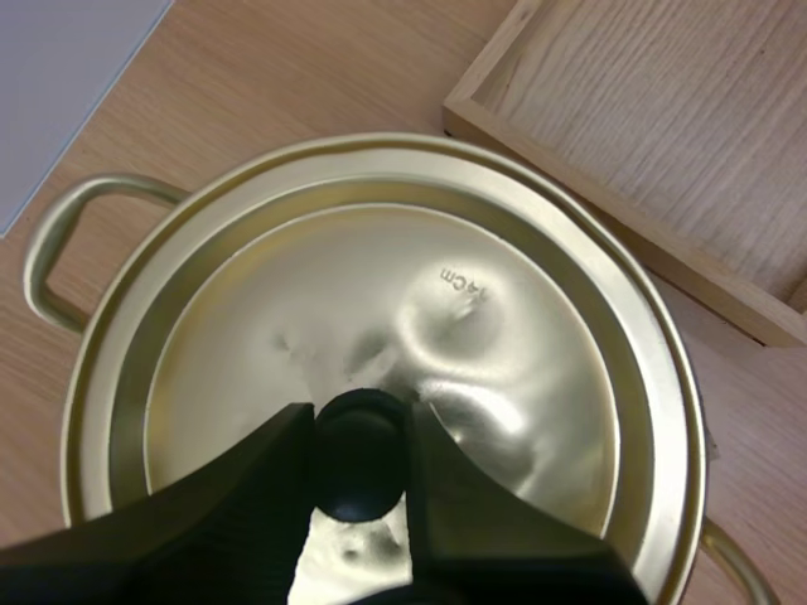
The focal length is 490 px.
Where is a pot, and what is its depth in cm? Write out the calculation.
Location: (416, 267)
Edge pixels: (27, 300), (696, 389)
Span in the image = √((696 − 27)² + (389 − 300)²) = 675 px
Physical span ≈ 18.0 cm
Depth = focal length × physical span ÷ span in the image = 490 × 18.0 ÷ 675 = 13.1 cm
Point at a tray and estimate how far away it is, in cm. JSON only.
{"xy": [662, 107], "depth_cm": 19.6}
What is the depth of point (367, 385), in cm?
14.0
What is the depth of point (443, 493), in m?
0.074
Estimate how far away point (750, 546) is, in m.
0.187
